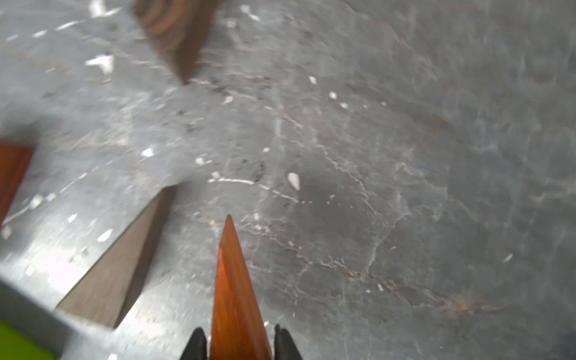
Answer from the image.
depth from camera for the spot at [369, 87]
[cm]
15.0 cm

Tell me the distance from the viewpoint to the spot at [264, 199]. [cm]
13.6 cm

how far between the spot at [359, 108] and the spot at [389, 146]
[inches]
1.0 in

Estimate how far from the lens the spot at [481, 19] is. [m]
0.165 m

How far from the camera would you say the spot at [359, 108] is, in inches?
5.8 in

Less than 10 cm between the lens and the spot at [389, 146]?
no

